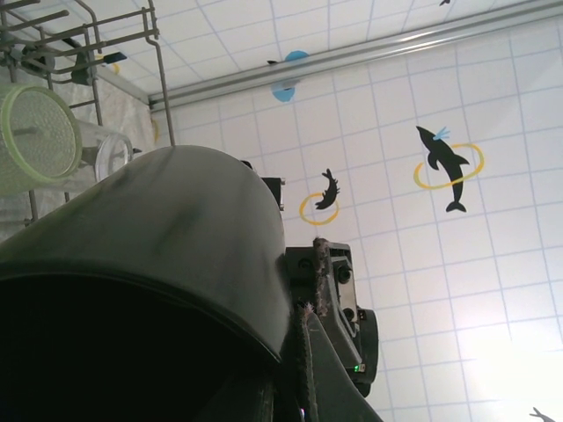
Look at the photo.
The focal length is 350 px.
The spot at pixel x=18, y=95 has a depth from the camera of 18.8 centimeters.
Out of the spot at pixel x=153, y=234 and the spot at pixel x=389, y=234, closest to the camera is the spot at pixel x=153, y=234.
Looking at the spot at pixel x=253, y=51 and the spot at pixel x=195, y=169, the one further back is the spot at pixel x=253, y=51.
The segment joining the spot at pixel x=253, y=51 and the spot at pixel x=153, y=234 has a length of 63.7 centimeters.
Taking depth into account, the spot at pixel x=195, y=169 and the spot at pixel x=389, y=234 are 63.4 centimeters apart.
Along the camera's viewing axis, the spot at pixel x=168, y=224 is 7.4 centimeters out.
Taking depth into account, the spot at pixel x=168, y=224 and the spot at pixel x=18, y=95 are 17.8 centimeters apart.
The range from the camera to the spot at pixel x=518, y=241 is 65.6 centimeters.
